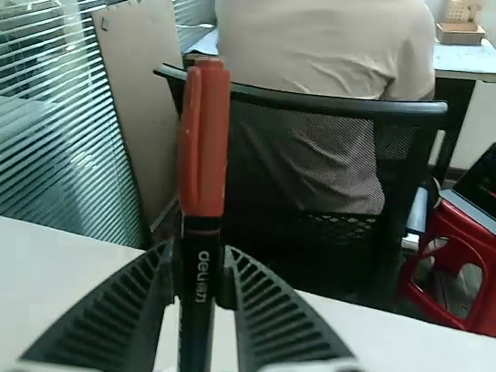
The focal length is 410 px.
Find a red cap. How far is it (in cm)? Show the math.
Location: (202, 139)
Edges: (199, 215), (207, 59)
Apparent size = √((207 − 199)² + (215 − 59)²) = 156 px
True size ≈ 4.7 cm
Depth = focal length × true size / apparent size = 410 × 4.7 / 156 = 12.4 cm
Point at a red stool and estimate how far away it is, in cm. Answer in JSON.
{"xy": [470, 243], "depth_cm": 113.1}
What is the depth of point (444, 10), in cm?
169.2
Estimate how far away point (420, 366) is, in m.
0.474
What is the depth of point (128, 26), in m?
1.140
